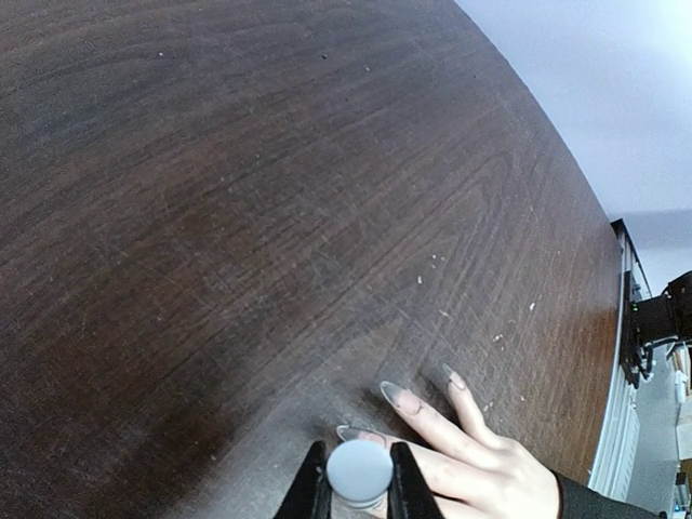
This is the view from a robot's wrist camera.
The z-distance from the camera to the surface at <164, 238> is 0.132 m.
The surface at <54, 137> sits 0.112 m from the camera.
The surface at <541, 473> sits 0.178 m from the camera.
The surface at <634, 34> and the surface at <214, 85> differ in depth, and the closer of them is the surface at <214, 85>.
